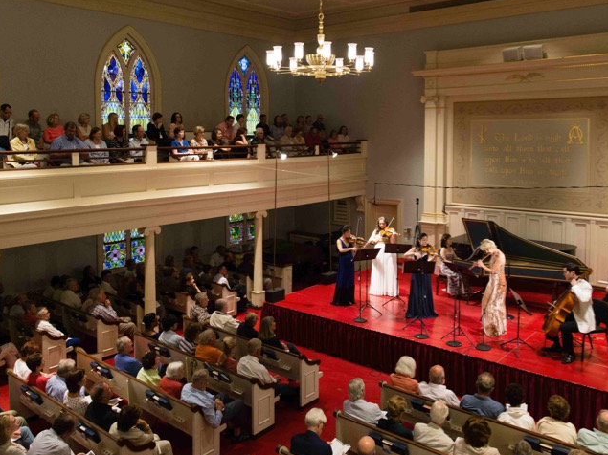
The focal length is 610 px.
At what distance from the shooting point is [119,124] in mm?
15439

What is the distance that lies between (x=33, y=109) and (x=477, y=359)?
1085 cm

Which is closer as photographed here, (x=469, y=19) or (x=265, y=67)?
(x=469, y=19)

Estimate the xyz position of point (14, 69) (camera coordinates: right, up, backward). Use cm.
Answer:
(-640, 351, -1357)

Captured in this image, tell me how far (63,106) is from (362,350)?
9010 millimetres

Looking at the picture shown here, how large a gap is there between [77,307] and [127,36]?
707 cm

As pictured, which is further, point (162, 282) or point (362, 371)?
point (162, 282)

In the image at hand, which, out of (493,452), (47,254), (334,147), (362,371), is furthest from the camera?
(334,147)

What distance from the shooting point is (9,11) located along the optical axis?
13.3 m

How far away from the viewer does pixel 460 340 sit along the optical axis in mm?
11190

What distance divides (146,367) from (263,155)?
25.3 ft

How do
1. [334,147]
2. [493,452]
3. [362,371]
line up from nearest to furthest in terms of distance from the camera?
[493,452] → [362,371] → [334,147]

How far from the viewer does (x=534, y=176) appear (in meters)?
15.7

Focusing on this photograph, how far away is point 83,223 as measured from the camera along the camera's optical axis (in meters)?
11.9

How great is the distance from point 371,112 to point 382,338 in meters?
8.98

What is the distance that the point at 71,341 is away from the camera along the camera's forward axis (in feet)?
38.6

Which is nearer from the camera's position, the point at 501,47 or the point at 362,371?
the point at 362,371

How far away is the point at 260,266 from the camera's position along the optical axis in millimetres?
15742

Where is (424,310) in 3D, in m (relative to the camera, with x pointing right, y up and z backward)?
(2.42, -1.66, -12.37)

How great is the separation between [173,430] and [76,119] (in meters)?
8.80

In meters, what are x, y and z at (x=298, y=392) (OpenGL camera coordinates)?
(-0.10, -2.74, -10.24)

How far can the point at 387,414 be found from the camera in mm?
7632

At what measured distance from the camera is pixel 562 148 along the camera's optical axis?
15197 millimetres
